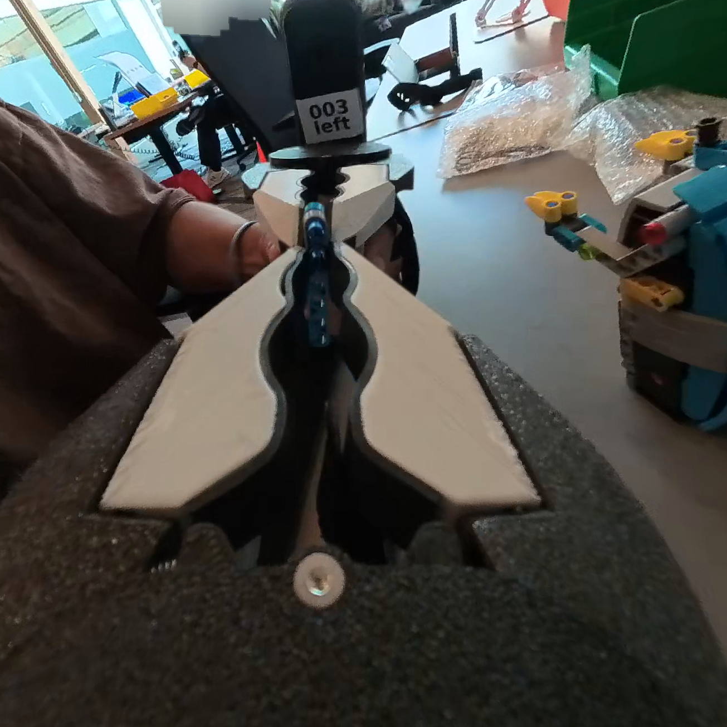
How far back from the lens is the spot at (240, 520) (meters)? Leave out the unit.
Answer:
0.074
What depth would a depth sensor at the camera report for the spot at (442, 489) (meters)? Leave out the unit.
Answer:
0.070
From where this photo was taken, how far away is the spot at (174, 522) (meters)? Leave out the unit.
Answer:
0.064
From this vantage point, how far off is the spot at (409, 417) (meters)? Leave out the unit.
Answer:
0.080
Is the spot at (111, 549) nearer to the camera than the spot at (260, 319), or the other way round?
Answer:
spot at (111, 549)
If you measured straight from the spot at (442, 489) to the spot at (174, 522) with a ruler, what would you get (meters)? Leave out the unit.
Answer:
0.038
